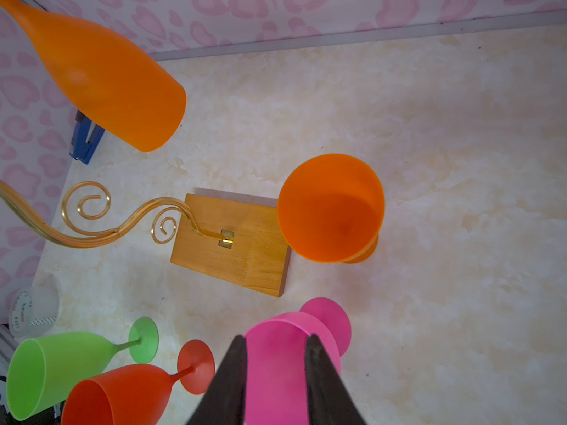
(1) Does point <285, 86> fall at a range of less than 500mm from the camera?
A) No B) Yes
Solution: B) Yes
(2) Does point <271, 363> fall at a range of less than 500mm from the camera?
A) Yes B) No
Solution: A) Yes
(3) Does point <465, 165> fall at a range of less than 100mm from the camera?
A) Yes B) No
Solution: B) No
(4) Does point <222, 351> fall at a range of less than 710mm from the camera?
A) No B) Yes
Solution: B) Yes
(5) Does point <264, 154> fall at a range of less than 630mm from the camera?
A) Yes B) No
Solution: A) Yes
(6) Does point <372, 107> fall at a range of less than 880mm from the camera?
A) No B) Yes
Solution: B) Yes
(7) need distance point <264, 154> to point <285, 86>
A) 121mm B) 66mm
Solution: A) 121mm
(8) Work out how far point <465, 165> is from point <372, 107>.
A) 260mm B) 79mm C) 144mm D) 470mm
Solution: C) 144mm
